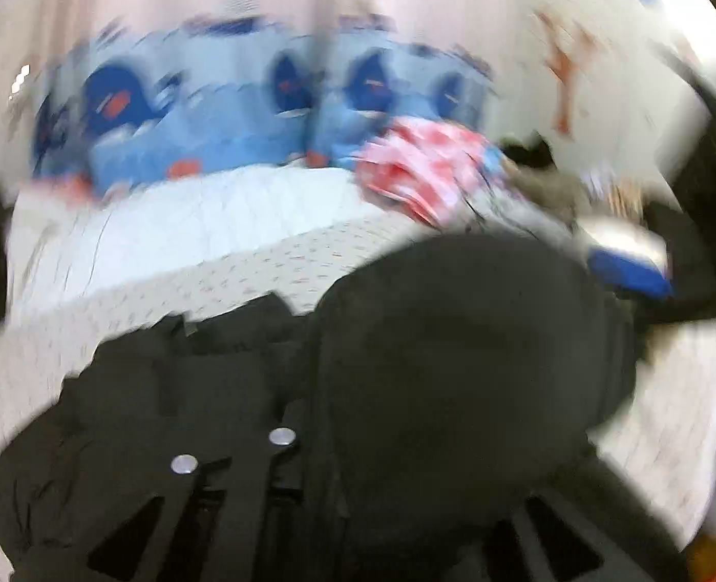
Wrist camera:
Operator: What's the distance to the spot at 525,180 from the camera position? I need it in metres. Roughly is fine.
Robot: 0.80 m.
Operator: How far away does the spot at 555,196 sit from the point where this was shot? I need it in metres. Roughly is fine.
Robot: 0.72 m.
Operator: Checking: how far is the spot at 405,73 from my camera right now? I need it in metres. Roughly is fine.
Robot: 0.86 m.
